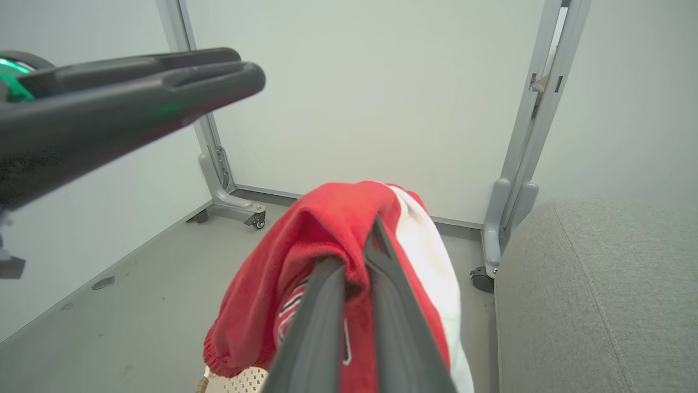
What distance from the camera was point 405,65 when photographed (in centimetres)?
67.5

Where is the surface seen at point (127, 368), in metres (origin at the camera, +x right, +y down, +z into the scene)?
(-0.469, 0.367, 0.549)

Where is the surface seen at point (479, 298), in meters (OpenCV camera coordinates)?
(0.336, 0.258, 0.668)

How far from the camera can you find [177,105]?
3.44 inches

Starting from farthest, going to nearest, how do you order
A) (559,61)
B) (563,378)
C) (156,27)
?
1. (156,27)
2. (559,61)
3. (563,378)

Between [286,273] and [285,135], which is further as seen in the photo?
[285,135]

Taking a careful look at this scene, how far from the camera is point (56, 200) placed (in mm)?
565

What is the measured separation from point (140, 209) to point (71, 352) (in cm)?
36.5

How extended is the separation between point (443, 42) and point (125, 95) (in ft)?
2.317

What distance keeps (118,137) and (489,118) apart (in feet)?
2.469

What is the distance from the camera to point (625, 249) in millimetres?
313

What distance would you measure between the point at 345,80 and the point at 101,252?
78.5 centimetres

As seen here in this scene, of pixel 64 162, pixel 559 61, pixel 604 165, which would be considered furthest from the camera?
pixel 604 165

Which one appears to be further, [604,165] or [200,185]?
[200,185]

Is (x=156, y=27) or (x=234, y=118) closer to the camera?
(x=156, y=27)

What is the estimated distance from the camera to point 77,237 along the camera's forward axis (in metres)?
0.613

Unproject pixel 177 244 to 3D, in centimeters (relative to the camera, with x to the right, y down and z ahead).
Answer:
(-57.6, 16.2, 90.3)

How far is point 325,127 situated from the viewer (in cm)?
83.4

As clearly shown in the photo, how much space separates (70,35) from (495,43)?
3.034 feet

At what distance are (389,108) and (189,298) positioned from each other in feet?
2.456

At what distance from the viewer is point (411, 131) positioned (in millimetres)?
750

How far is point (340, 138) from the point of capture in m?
0.833

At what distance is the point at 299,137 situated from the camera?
2.897ft
